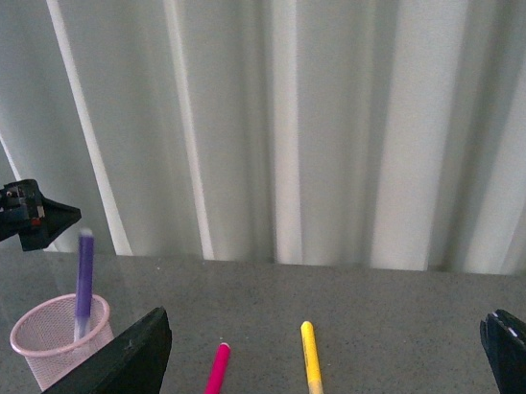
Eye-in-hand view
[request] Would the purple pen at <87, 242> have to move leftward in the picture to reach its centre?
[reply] no
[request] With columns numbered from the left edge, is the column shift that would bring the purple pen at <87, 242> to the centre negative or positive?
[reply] positive
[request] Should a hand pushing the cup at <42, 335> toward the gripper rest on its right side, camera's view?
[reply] no
